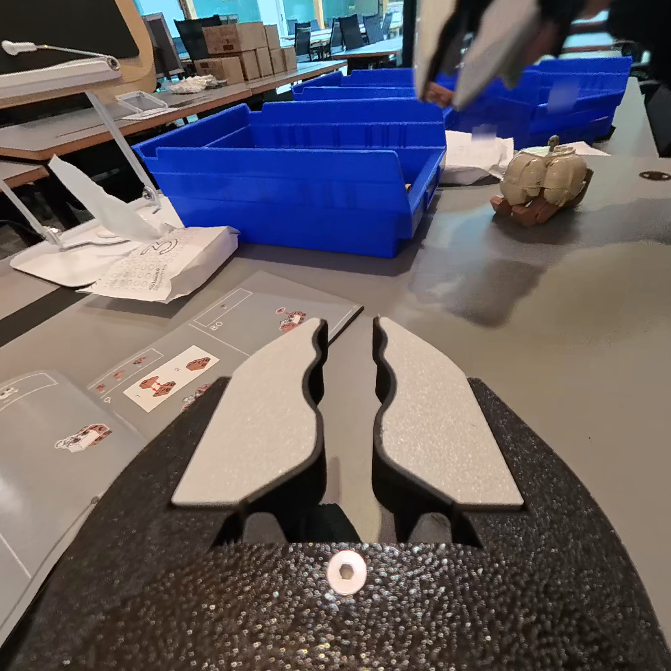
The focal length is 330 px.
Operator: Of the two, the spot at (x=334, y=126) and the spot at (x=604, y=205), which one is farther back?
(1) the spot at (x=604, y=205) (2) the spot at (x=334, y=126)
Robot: 2
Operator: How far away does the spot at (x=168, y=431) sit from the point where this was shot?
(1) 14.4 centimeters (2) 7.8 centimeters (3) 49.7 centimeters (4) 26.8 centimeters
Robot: 2
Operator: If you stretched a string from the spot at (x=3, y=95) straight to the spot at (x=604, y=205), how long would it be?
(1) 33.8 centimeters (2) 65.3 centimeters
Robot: 2
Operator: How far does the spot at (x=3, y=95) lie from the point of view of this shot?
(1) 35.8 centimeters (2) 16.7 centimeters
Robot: 1
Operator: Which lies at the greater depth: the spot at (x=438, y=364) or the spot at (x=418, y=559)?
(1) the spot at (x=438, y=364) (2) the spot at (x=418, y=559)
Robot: 1
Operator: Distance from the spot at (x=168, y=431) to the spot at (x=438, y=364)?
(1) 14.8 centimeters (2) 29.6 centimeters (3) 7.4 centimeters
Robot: 3
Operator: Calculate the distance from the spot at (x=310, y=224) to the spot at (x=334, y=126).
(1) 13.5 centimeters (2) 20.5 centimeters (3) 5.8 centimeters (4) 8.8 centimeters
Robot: 2
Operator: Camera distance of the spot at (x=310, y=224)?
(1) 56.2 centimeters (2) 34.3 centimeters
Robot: 2
